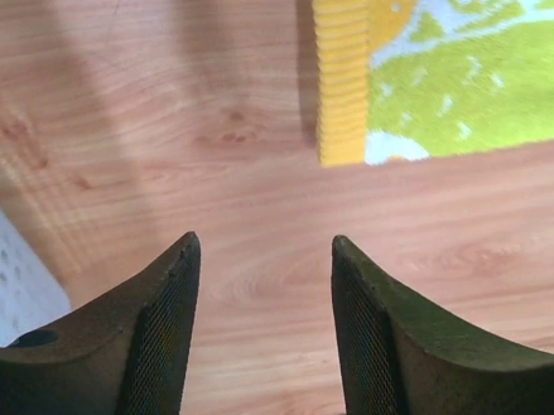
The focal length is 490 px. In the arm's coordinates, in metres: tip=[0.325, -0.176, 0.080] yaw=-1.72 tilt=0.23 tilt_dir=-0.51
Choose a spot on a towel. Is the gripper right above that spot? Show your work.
Towel: at (489, 5)
Going straight down, the gripper lands at: (252, 118)
Error right in the image ≈ 0.087 m
Error up in the image ≈ 0.049 m
Image right, in the arm's axes = (cos(yaw), sin(yaw)) = (cos(-1.72), sin(-1.72)) = (-0.149, -0.989)
Image up, in the arm's axes = (-sin(yaw), cos(yaw)) = (0.989, -0.149)
Move = error right × image right + error up × image up = 0.087 × (-0.149, -0.989) + 0.049 × (0.989, -0.149) = (0.035, -0.093) m
Goal = tip + move = (0.325, -0.176) + (0.035, -0.093) = (0.360, -0.269) m
Length of the move = √(0.035² + (-0.093)²) = 0.099 m
Lined up (within 0.02 m)? 0.099 ≥ 0.02, so no
